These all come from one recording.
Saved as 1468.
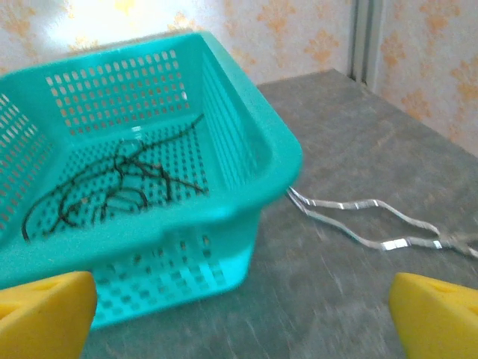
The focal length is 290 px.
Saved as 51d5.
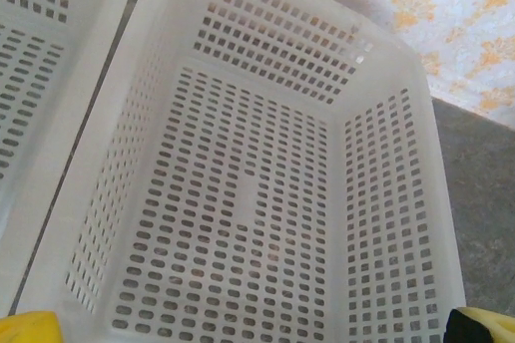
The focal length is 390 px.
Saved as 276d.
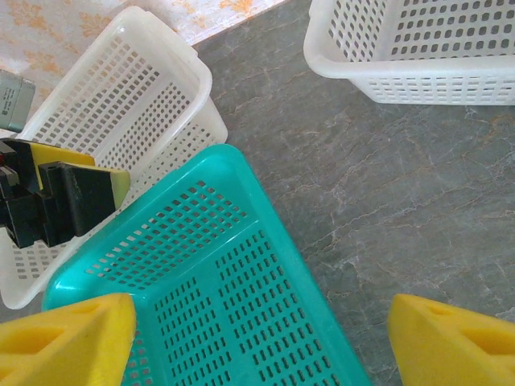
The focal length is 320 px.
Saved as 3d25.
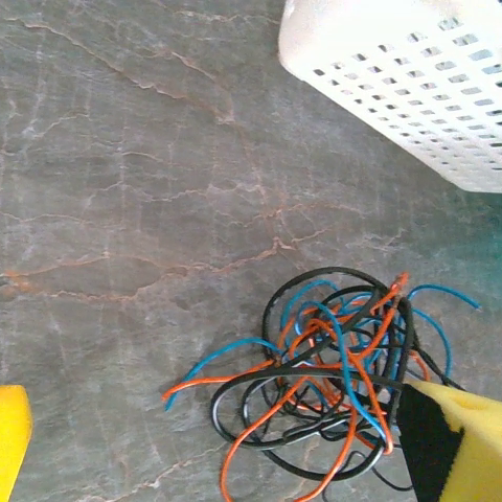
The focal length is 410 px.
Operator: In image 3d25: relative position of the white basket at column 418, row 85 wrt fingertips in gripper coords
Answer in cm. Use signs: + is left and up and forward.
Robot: (-9, 6, 13)
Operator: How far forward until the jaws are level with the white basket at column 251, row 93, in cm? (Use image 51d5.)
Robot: 34
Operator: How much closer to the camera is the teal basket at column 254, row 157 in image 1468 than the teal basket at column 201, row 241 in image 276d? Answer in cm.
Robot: 19
